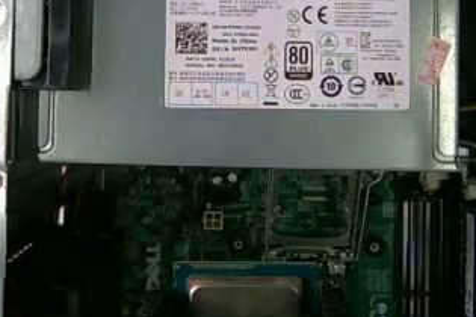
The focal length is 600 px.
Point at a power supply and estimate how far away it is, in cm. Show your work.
Position in the image: (260, 58)
Edge pixels: (91, 38), (455, 47)
Apparent size = √((455 − 91)² + (47 − 38)²) = 364 px
Actual size ≈ 11.6 cm
Depth = focal length × actual size / apparent size = 600 × 11.6 / 364 = 19.1 cm
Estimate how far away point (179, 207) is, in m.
0.33
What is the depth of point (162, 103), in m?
0.19
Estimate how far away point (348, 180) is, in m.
0.33
